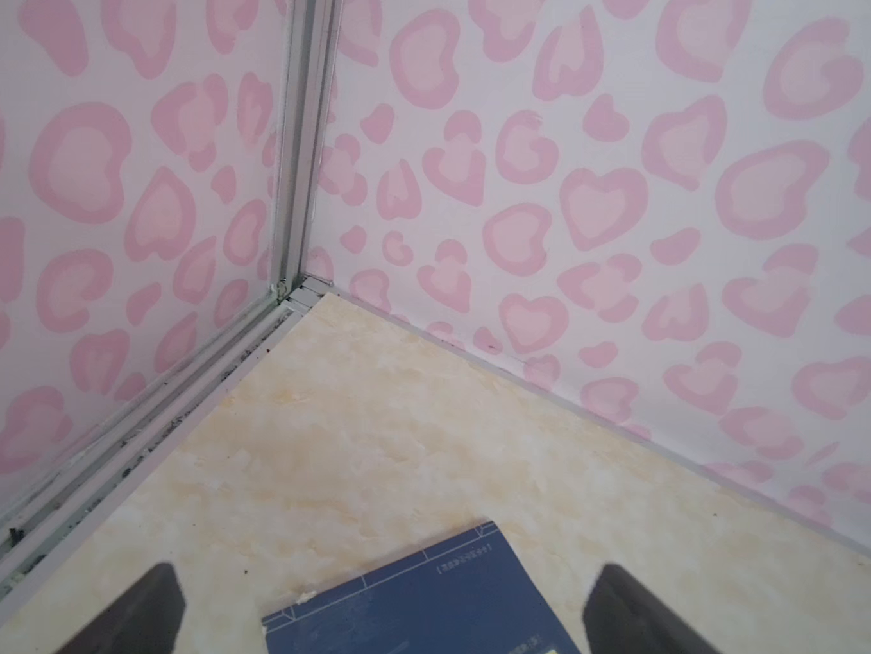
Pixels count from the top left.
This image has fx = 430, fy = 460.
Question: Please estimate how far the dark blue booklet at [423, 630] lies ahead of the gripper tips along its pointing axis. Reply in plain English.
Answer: Still 10.7 centimeters.

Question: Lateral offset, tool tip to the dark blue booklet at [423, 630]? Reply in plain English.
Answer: Just about 2.8 centimeters right.

